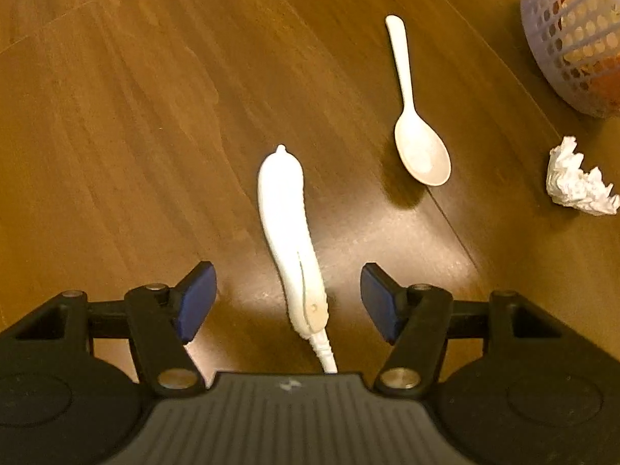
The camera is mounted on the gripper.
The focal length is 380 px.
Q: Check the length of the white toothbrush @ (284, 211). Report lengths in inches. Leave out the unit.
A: 4.4
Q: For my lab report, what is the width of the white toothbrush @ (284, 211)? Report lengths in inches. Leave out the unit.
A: 0.9
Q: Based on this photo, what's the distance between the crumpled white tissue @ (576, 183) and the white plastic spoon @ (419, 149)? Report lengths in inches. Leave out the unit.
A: 5.0
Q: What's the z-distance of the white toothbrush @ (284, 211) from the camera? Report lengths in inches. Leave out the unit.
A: 8.3
